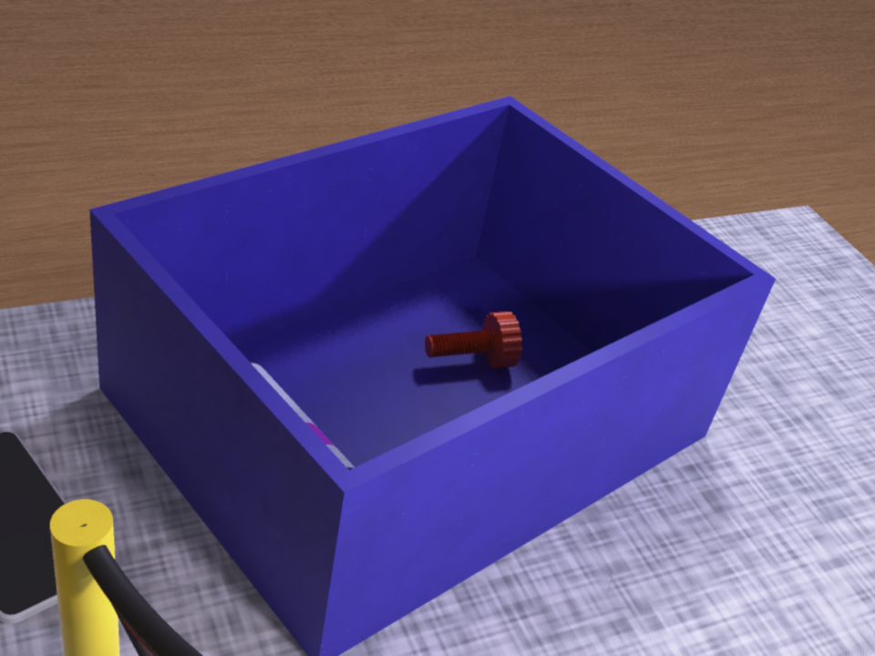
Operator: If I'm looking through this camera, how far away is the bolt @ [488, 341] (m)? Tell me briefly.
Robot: Depth: 0.925 m.
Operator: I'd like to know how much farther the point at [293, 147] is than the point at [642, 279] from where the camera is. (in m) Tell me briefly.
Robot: Around 1.557 m, I think.
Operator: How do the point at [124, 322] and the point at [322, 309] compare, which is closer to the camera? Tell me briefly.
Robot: Should be the point at [124, 322].
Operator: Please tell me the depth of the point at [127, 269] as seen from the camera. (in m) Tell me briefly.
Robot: It's 0.731 m away.
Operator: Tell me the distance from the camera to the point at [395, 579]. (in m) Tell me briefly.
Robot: Looks like 0.696 m.
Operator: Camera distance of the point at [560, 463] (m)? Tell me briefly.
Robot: Close to 0.758 m.
